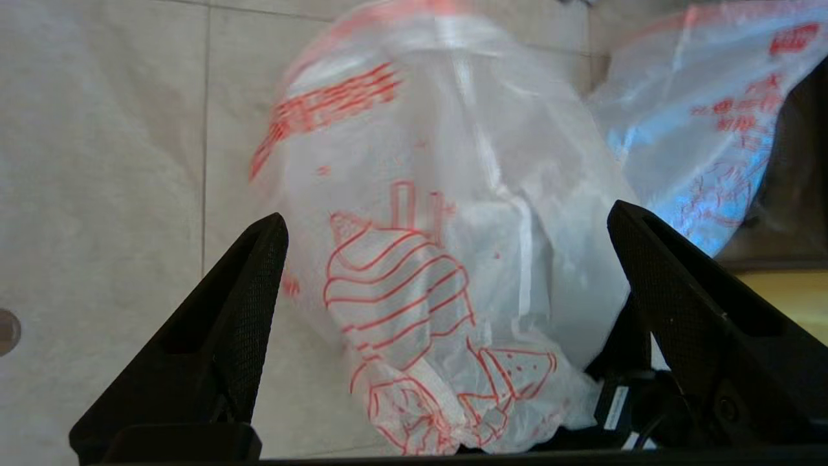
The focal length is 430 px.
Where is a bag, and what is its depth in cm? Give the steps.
Location: (706, 73)
Opposite edges: (615, 51), (773, 130)
Apparent size = √((773 - 615)² + (130 - 51)²) = 177 px
Actual size ≈ 24.1 cm
Depth = focal length · actual size / apparent size = 430 · 24.1 / 177 = 58.5 cm
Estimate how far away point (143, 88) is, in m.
0.548
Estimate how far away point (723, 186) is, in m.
0.591
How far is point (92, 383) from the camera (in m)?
0.509
